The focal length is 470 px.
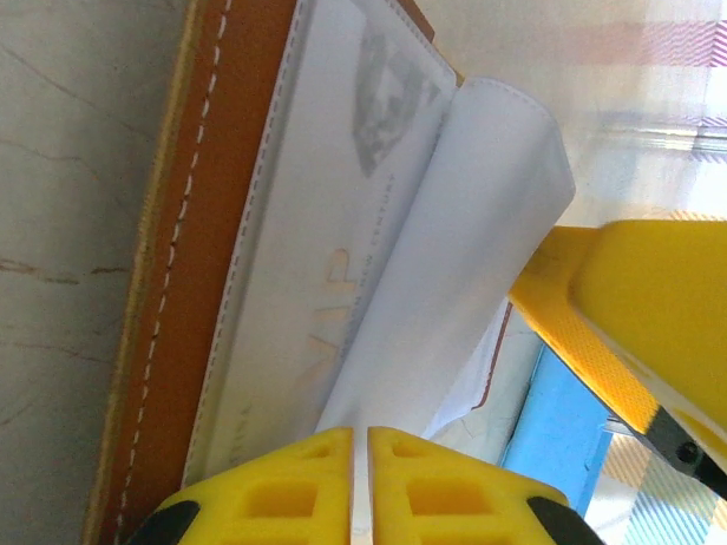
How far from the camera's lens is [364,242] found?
90 mm

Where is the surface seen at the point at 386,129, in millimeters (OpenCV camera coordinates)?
(4, -26, 86)

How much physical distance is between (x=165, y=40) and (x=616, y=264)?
71mm

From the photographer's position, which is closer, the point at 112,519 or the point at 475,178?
the point at 112,519

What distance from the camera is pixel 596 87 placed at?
8.89 inches

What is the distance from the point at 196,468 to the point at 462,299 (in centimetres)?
6.1

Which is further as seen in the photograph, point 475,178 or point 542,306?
point 542,306

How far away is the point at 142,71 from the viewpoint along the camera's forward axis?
0.060 meters

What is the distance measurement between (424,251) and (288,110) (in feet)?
0.143

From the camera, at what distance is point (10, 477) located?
6.0 cm

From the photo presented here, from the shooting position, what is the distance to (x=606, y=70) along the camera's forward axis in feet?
0.758

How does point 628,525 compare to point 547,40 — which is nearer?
point 547,40

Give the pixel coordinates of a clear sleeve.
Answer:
(458,228)

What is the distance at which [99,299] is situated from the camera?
2.49 inches

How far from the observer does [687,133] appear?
61.8 centimetres

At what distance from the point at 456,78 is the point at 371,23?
0.132ft

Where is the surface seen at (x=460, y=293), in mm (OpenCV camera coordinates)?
(21, 4, 99)

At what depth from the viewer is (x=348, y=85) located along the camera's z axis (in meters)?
0.074
